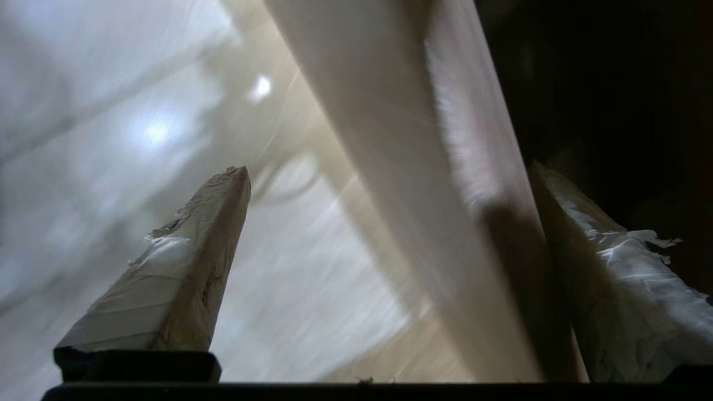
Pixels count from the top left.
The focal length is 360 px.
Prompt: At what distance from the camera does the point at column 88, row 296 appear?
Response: 52.0 cm

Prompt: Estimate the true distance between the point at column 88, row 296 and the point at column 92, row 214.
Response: 13.2 cm

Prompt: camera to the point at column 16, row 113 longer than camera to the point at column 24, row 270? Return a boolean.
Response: False

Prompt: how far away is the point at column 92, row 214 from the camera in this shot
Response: 48.5 cm

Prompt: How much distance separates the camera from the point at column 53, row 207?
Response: 47.6 cm

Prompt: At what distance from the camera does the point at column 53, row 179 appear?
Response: 46.3 cm

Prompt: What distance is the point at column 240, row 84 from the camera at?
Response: 44.5 cm

